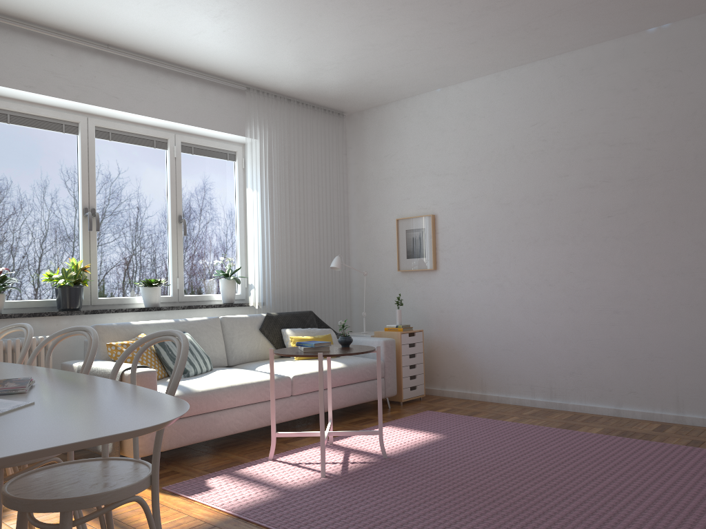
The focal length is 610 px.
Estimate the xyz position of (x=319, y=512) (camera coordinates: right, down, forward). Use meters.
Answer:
(-0.15, 1.09, 2.81)

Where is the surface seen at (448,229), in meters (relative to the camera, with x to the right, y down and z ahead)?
(0.89, -0.43, 5.72)

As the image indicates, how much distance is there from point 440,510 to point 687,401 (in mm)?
2548

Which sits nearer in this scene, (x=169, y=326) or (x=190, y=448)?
(x=190, y=448)

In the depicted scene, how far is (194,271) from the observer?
5.41 m

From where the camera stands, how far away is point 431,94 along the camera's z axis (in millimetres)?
5847

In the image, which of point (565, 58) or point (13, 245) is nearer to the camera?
point (13, 245)

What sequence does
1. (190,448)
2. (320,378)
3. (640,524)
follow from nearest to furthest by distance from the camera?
1. (640,524)
2. (320,378)
3. (190,448)

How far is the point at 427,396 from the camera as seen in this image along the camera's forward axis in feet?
18.9

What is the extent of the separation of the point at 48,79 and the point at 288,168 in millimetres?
2192

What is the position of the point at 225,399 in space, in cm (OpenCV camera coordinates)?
(-82, 80, 392)

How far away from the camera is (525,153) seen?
5208 mm

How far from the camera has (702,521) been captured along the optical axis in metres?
2.59

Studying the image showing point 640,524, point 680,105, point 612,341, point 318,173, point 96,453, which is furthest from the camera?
point 318,173

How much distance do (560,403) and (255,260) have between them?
2.87 m

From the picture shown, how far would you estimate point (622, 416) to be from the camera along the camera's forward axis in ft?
15.3

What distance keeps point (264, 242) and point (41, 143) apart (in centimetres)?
196

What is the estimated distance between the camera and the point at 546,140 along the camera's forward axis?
508 centimetres

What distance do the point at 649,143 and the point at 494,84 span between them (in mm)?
1464

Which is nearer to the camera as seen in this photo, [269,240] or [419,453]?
[419,453]

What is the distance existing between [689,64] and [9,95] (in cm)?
480

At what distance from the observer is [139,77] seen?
4.81m

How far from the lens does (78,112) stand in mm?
4666
